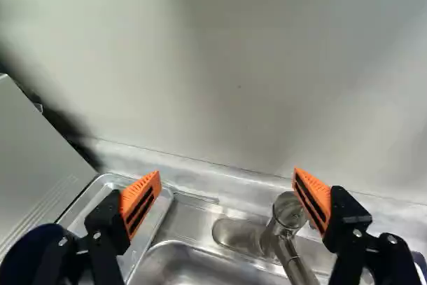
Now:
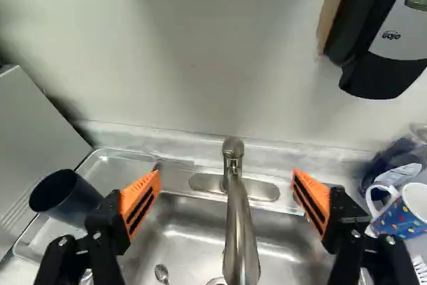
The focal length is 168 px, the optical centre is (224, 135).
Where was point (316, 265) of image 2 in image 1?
out of view
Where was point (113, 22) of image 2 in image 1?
[132, 17]
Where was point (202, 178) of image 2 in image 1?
[230, 227]
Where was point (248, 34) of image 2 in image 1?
[346, 42]
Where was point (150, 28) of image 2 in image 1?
[185, 28]
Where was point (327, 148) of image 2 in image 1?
[410, 204]
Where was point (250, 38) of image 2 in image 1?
[347, 49]
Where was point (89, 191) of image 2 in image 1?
hidden
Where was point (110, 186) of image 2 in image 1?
hidden
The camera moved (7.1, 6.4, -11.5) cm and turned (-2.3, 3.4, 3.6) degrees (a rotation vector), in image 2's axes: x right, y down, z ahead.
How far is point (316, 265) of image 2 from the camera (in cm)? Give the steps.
In image 1: out of view, so can't triangulate
Estimated depth ≈ 46.0 cm
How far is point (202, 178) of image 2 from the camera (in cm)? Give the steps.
In image 1: (230, 227)
Lens distortion: small
Corrected for the turn = (230, 227) rotated by (2.3, -3.4, -3.6) degrees = (225, 218)
Parallax in y = 218 − 178 = 40 px
Pixels from centre = 218 − 135 = 83 px
Depth = (focal length × move down − pixels from centre × move ahead) / parallax = (168 × 6.4 − 83 × (-11.5)) / 40 = (1075.2 − (-954.5)) / 40 = 2029.7 / 40 = 50.7 cm
